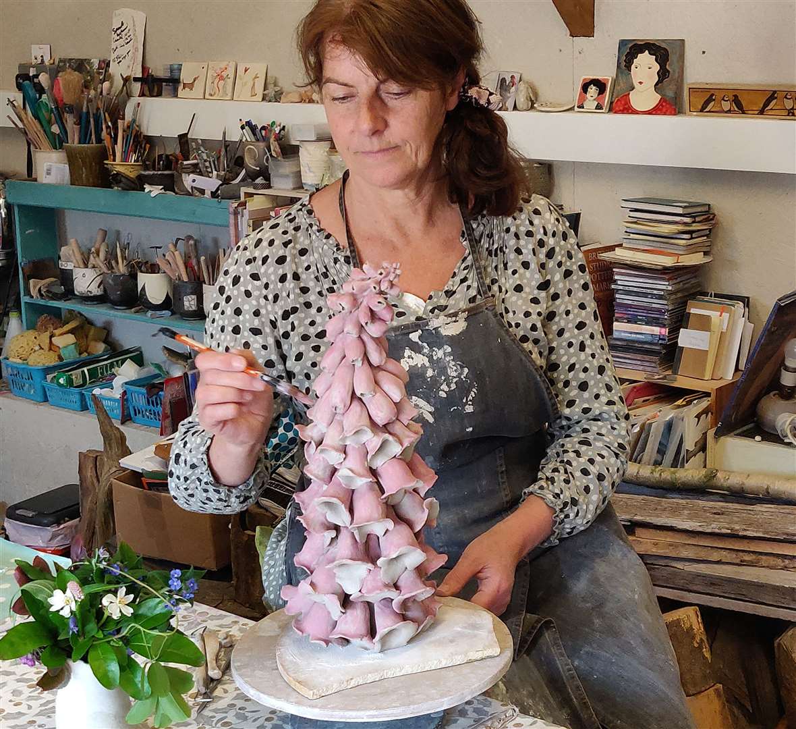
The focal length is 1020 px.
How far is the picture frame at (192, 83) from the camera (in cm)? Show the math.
Edges: (192, 62), (192, 99)
True size ≈ 12.7 cm
Size in the image = 99 - 62 = 37 px
Depth = focal length * true size / size in the image = 1020 * 12.7 / 37 = 350.1 cm
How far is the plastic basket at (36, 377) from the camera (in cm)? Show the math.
Edges: (1, 360), (97, 357)
True size ≈ 36.1 cm
Size in the image = sqrt((97 - 1)^2 + (360 - 357)^2) = 96 px
Depth = focal length * true size / size in the image = 1020 * 36.1 / 96 = 383.6 cm
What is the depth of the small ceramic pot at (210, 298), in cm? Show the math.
Edges: (205, 284), (206, 317)
True size ≈ 10.7 cm
Size in the image = sqrt((206 - 205)^2 + (317 - 284)^2) = 33 px
Depth = focal length * true size / size in the image = 1020 * 10.7 / 33 = 330.7 cm
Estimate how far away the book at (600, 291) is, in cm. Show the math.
Edges: (611, 244), (607, 337)
True size ≈ 24.2 cm
Size in the image = sqrt((611 - 607)^2 + (337 - 244)^2) = 93 px
Depth = focal length * true size / size in the image = 1020 * 24.2 / 93 = 265.4 cm
